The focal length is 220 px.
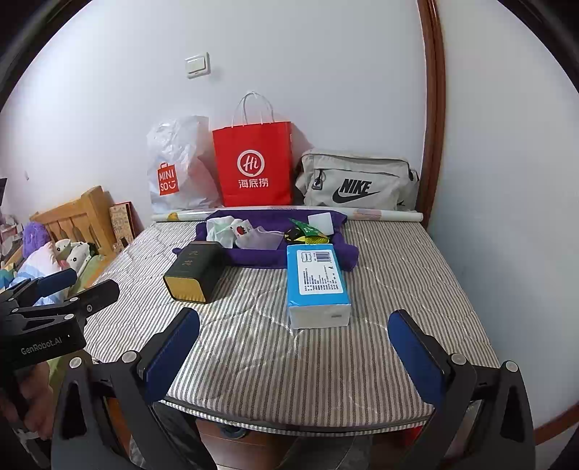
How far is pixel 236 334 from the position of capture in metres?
0.321

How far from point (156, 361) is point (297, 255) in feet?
1.103

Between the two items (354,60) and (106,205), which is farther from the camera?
(106,205)

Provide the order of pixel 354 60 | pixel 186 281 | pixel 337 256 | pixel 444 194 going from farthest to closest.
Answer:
pixel 444 194
pixel 354 60
pixel 337 256
pixel 186 281

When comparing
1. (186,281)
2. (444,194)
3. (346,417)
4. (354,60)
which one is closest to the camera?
(346,417)

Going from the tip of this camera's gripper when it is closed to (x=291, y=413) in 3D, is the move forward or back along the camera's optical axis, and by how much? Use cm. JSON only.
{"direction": "forward", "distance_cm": 9.0}

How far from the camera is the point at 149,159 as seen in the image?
1.973ft

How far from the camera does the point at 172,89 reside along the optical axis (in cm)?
56.8

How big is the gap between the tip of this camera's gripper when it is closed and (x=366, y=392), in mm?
210

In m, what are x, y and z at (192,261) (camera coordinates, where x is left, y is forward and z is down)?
(0.188, 0.380, 0.029)

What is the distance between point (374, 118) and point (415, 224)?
375 millimetres

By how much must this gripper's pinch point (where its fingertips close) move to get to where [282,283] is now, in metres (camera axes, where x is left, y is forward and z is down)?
(0.024, 0.295, 0.036)

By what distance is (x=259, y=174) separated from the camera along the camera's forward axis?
0.649 metres

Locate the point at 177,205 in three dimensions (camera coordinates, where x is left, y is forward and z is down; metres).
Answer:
(0.381, 0.650, -0.132)

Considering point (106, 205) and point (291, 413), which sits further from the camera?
point (106, 205)

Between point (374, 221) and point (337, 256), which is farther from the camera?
point (374, 221)

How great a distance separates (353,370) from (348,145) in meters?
0.670

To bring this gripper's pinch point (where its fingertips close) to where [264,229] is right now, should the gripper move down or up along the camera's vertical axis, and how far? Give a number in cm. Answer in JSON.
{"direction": "up", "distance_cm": 7.7}

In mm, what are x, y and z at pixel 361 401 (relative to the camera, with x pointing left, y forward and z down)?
(-85, 226, 199)

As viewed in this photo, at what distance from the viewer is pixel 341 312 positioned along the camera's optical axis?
12.13 inches

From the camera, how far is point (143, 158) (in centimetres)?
72.0

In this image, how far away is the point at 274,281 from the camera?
427 millimetres

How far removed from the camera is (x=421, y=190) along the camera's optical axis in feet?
2.386

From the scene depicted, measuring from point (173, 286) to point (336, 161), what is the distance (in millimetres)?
536

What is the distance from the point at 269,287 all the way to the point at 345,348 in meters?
0.182

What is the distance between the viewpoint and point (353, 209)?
619mm

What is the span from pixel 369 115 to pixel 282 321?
0.674 meters
